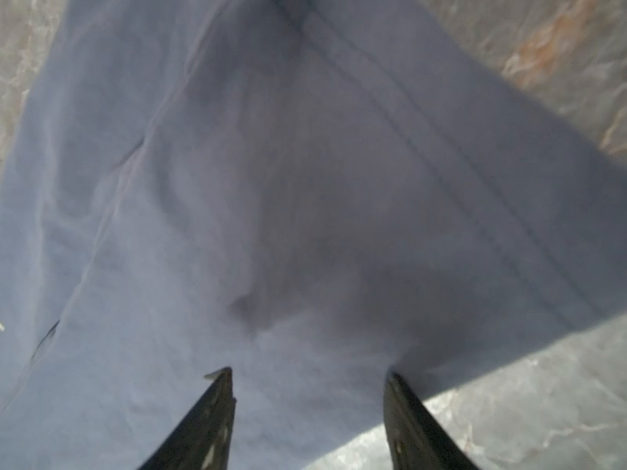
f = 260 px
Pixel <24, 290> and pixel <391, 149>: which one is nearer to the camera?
pixel <391, 149>
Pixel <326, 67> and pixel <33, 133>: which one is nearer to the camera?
pixel <326, 67>
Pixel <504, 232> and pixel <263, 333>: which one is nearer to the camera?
pixel <504, 232>
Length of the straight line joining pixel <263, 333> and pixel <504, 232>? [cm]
~9.8 centimeters
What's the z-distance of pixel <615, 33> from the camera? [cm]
~6.8 centimeters
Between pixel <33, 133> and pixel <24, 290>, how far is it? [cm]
~8.4 centimeters
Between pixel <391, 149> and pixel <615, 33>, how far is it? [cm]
~5.9 centimeters
